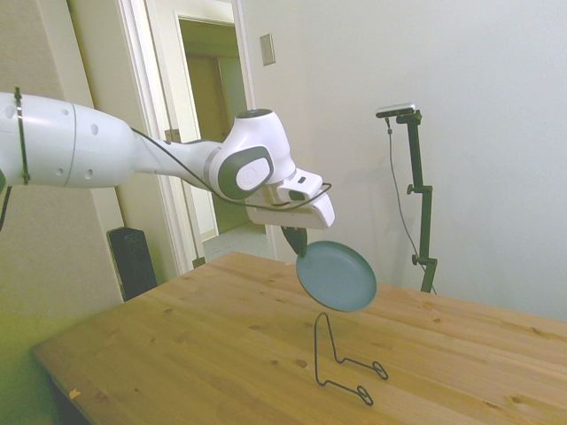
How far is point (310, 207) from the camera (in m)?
0.686
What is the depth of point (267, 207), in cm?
75.1
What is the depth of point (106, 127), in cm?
44.2
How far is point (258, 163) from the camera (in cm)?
59.7
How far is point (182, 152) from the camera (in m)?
0.641
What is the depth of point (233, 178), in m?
0.579
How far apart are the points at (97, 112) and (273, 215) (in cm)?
39.8
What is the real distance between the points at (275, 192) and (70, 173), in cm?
34.5
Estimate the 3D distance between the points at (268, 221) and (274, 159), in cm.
17.9
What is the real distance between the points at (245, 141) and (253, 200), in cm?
18.2
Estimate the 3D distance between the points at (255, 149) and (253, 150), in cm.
0.4
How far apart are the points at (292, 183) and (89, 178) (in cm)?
34.8
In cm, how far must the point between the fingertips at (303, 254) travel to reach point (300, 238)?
6.2
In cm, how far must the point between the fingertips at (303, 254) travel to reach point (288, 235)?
6.8
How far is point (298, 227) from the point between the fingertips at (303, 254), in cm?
9.4
